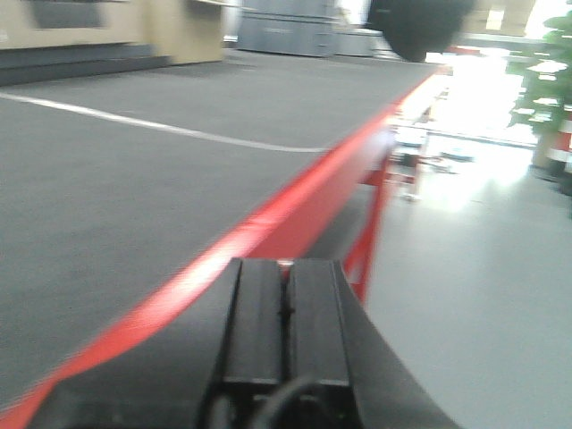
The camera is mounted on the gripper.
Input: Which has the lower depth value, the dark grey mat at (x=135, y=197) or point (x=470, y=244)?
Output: dark grey mat at (x=135, y=197)
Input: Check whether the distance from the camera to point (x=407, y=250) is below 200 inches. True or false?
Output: True.
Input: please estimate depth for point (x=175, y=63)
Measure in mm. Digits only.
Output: 1396
